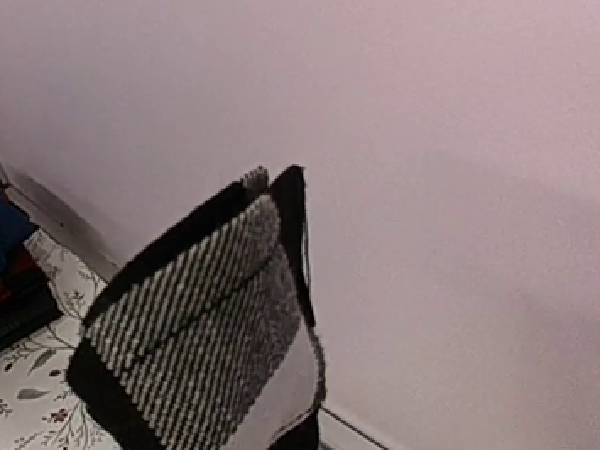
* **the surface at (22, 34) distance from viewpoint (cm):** 44
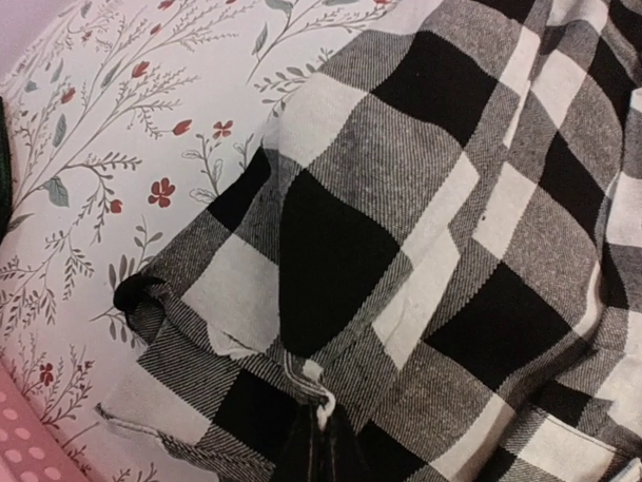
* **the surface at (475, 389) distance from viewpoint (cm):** 12
